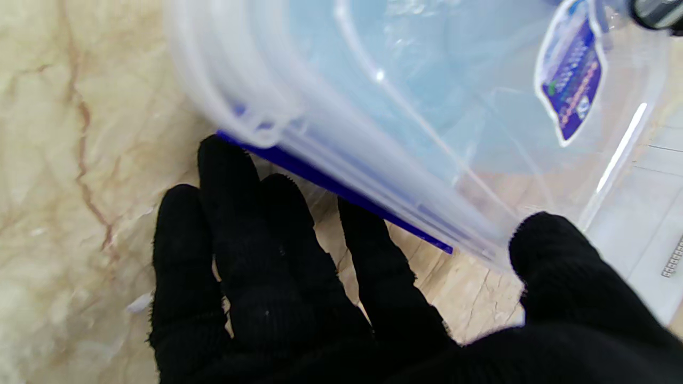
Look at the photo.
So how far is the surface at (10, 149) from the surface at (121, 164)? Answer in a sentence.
The straight-line distance between the surface at (10, 149) and the surface at (121, 164) is 2.7 centimeters.
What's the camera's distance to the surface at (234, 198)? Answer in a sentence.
The surface at (234, 198) is at a depth of 8.2 centimeters.
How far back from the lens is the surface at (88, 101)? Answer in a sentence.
As far as I can tell, the surface at (88, 101) is 9.0 centimeters from the camera.
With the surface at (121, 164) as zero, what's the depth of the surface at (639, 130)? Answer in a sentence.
The depth of the surface at (639, 130) minus the depth of the surface at (121, 164) comes out to 30.4 centimeters.
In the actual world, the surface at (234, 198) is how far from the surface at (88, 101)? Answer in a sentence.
The Euclidean distance from the surface at (234, 198) to the surface at (88, 101) measures 5.8 centimeters.
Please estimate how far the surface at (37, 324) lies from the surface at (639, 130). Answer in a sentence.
The distance separating the surface at (37, 324) and the surface at (639, 130) is roughly 62.3 centimeters.
